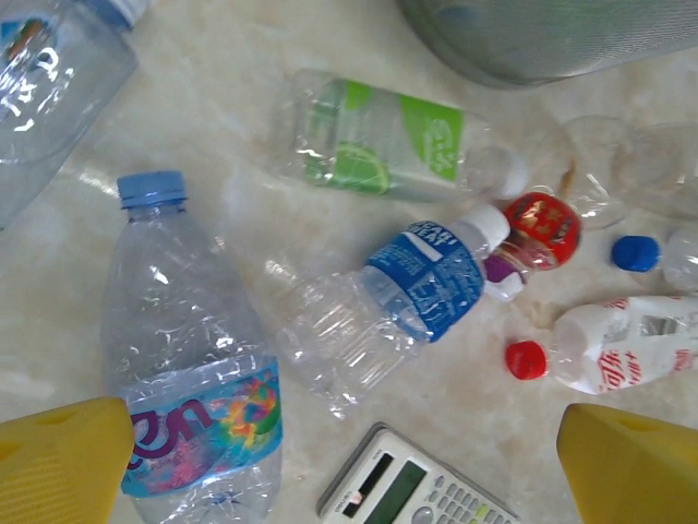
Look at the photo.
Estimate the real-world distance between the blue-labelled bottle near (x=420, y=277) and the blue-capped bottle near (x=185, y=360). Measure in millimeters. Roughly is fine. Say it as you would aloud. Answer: One hundred thirty-one millimetres
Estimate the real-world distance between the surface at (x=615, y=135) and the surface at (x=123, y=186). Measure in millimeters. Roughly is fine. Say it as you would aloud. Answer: Three hundred seventy-seven millimetres
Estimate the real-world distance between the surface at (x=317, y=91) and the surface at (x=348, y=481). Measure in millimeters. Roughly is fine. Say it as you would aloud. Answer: Two hundred fifty millimetres
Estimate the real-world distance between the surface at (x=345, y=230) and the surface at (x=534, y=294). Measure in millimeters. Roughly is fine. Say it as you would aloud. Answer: One hundred seventy-five millimetres
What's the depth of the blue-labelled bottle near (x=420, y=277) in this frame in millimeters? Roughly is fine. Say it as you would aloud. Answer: Two hundred forty-one millimetres
